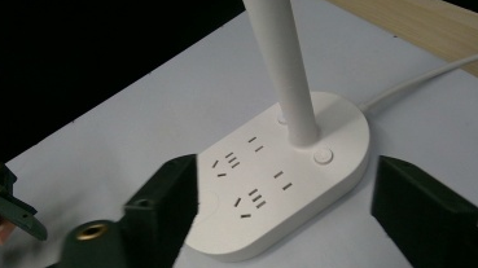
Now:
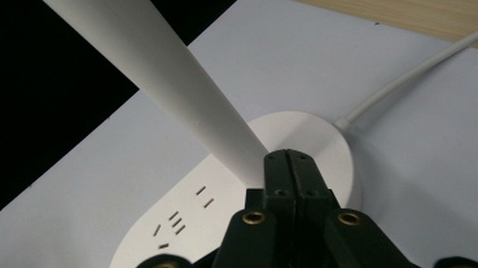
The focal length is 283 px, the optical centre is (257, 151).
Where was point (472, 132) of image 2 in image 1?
[449, 127]
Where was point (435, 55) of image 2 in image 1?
[435, 69]
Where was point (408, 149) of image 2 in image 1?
[405, 133]
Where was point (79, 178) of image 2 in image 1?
[124, 120]
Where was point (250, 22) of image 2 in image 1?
hidden
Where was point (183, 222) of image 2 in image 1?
[237, 159]
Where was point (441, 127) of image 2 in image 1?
[429, 121]
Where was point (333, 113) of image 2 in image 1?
[353, 99]
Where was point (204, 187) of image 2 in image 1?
[254, 137]
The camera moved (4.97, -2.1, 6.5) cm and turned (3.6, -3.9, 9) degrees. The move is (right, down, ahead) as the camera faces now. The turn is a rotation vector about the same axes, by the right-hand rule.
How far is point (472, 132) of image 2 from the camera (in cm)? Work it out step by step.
Same point in image 1: (449, 127)
Lens distortion: small
Corrected for the turn = (449, 127) rotated by (-3.6, 3.9, -9) degrees = (472, 111)
Parallax in y = 111 − 132 = -21 px
Pixels from centre = 111 − 151 = -40 px
Depth = (focal length × move down − pixels from centre × move ahead) ÷ parallax = (283 × (-2.1) − (-40) × 6.5) ÷ (-21) = (-594.3 − (-260)) ÷ (-21) = -334.3 ÷ (-21) = 15.9 cm
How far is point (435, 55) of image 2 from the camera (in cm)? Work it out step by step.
Same point in image 1: (435, 69)
Lens distortion: small
Corrected for the turn = (435, 69) rotated by (-3.6, 3.9, -9) degrees = (445, 56)
Parallax in x = 445 − 435 = 10 px
Pixels from centre = 445 − 257 = 188 px
Depth = (focal length × move right − pixels from centre × move ahead) ÷ parallax = (283 × 4.97 − 188 × 6.5) ÷ 10 = (1406.51 − 1222) ÷ 10 = 184.51 ÷ 10 = 18.5 cm
